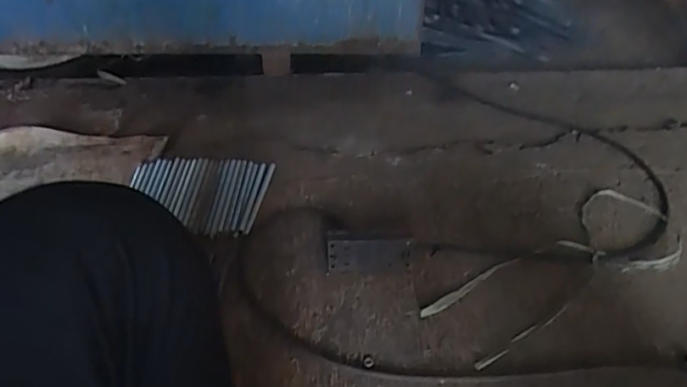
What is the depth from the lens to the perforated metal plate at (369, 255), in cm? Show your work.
Opposite edges: (327, 252), (410, 258)
Physical size parallel to the image plane ≈ 13.1 cm
Size in pixels = √((410 - 327)² + (258 - 252)²) = 83 px
Focal length ≈ 540 px
Depth = focal length · physical size / size in pixels = 540 · 13.1 / 83 = 85.2 cm
